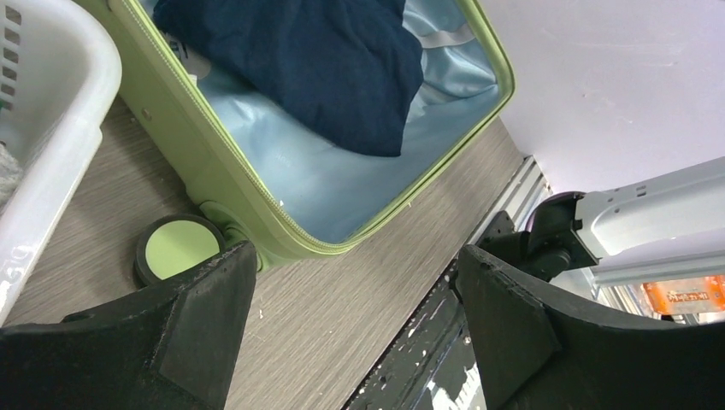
the white basket at (x=61, y=83) left-right relation to gripper = left
the white basket at (x=61, y=83) depth (from camera) = 20.1 centimetres
